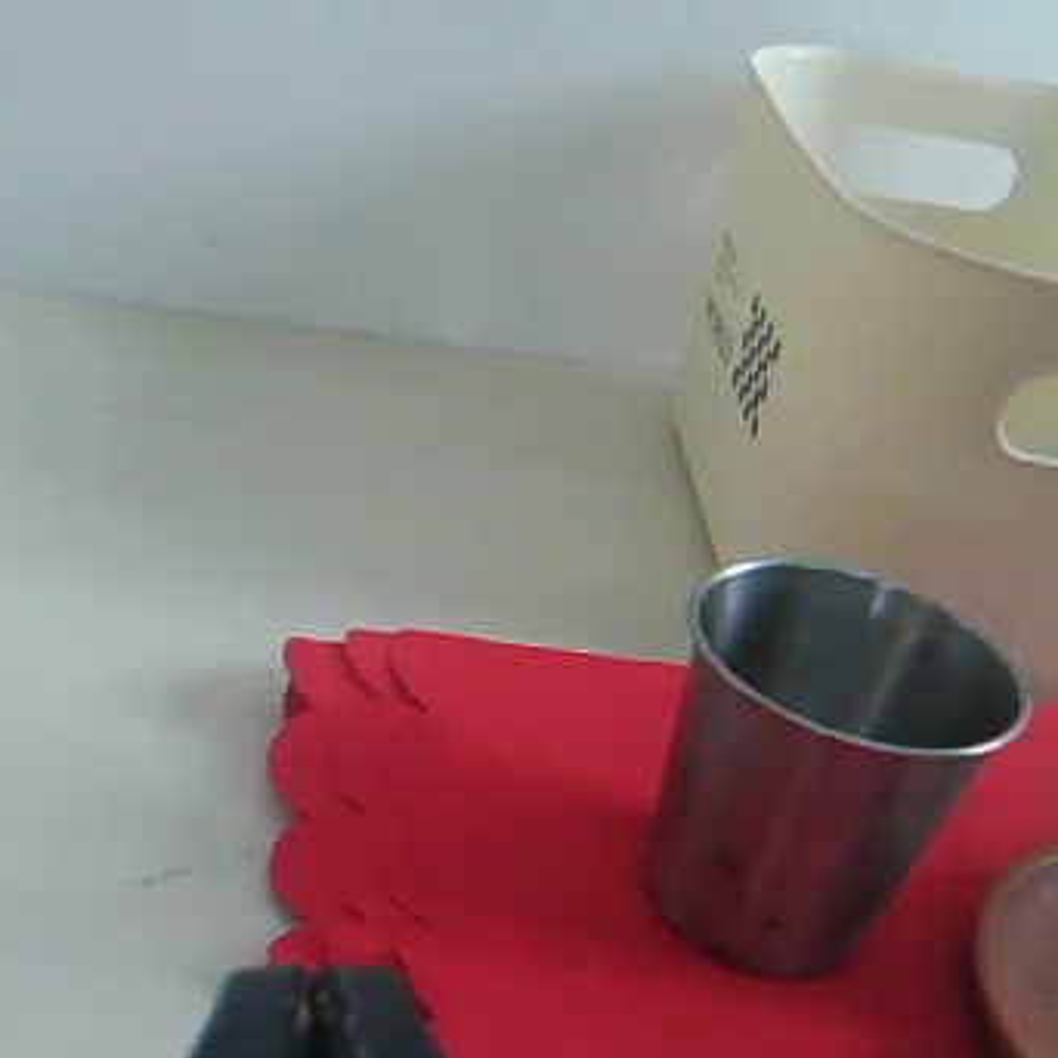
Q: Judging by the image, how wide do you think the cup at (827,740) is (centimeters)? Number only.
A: 6.2
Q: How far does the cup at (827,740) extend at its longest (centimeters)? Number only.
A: 9.5
